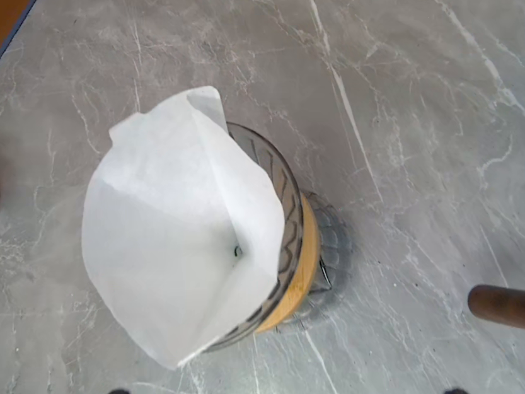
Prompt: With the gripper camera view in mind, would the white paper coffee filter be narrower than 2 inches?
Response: Nope.

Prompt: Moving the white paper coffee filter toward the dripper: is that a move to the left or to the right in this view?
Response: Right.

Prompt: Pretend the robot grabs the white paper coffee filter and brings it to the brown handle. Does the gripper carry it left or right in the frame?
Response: Right.

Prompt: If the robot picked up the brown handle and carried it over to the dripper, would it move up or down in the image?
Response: Up.

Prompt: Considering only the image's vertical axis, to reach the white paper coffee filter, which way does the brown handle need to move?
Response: Up.

